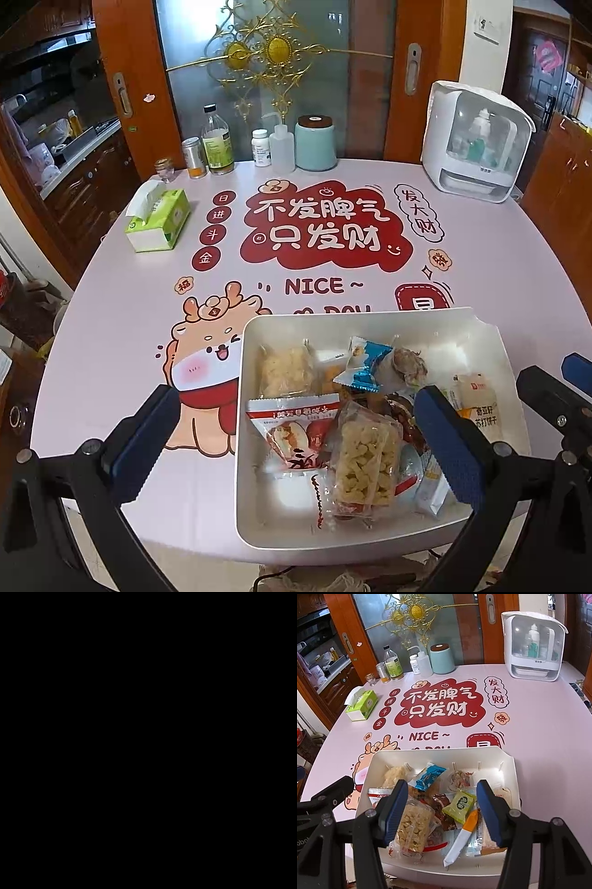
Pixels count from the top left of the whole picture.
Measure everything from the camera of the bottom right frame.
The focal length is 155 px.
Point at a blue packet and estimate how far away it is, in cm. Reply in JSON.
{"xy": [427, 774], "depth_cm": 31.2}
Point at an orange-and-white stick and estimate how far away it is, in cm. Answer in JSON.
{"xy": [462, 836], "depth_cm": 22.3}
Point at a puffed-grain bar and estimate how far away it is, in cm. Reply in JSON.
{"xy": [413, 826], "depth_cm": 24.0}
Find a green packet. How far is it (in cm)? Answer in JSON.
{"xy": [459, 805], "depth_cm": 27.1}
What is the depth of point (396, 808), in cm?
8.8
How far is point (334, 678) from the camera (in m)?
1.282
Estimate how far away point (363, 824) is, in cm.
6.6
